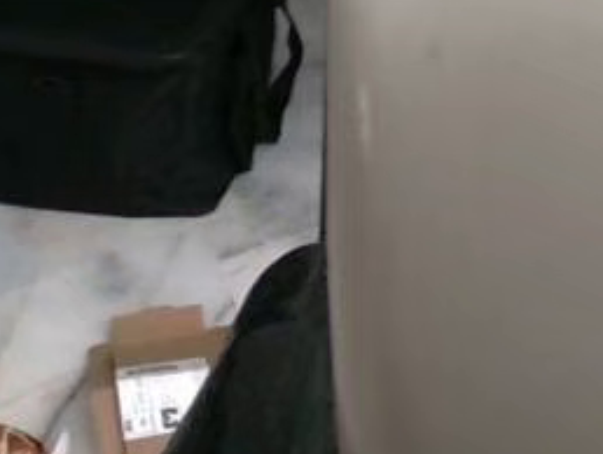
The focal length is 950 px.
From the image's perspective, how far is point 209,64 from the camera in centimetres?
107.9

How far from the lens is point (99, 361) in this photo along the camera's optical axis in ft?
3.324

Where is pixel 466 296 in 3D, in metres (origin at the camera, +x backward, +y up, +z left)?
(-0.062, -0.005, -0.011)

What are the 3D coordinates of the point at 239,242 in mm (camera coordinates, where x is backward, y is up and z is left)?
(-1174, -20, 75)

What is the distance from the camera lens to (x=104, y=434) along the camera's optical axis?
0.925m

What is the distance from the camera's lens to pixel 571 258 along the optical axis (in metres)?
0.059

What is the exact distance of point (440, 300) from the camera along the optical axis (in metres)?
0.063

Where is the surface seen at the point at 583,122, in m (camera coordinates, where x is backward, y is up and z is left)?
(-0.056, 0.006, -0.017)

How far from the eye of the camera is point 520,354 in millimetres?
62

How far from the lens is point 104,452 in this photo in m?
0.914

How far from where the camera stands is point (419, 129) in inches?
2.39

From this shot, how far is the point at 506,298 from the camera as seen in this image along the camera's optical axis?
6.1cm
